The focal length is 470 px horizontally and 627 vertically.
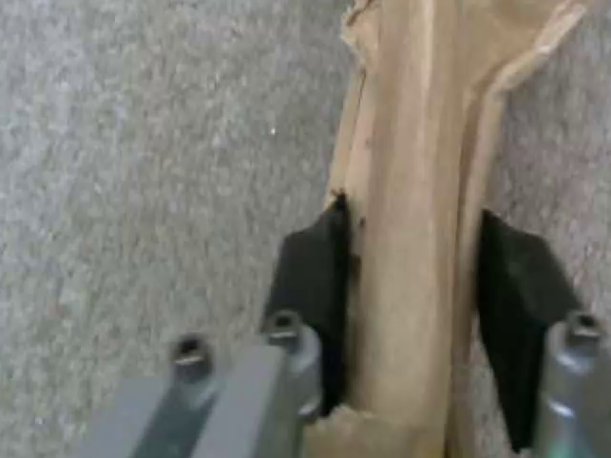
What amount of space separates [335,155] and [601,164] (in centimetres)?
8.5

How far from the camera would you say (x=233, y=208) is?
151 mm

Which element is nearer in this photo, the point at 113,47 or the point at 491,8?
the point at 491,8

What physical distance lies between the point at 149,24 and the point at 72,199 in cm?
4.9

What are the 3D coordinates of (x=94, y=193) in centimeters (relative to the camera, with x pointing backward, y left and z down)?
(-15.6, 6.6, -0.8)

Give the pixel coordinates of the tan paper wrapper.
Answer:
(428, 129)

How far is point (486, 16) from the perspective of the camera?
12.0cm

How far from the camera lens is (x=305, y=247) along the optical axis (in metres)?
0.109

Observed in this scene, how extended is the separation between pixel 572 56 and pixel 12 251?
0.186m

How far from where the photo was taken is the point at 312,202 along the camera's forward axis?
0.148 meters

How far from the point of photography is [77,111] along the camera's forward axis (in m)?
0.161

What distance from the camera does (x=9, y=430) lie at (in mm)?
151

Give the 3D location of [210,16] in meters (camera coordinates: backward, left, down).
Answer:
(-0.159, 0.031, -0.053)

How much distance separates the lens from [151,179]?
6.09 inches

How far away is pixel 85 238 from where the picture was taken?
0.508 ft

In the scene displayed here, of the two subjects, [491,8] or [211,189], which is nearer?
[491,8]
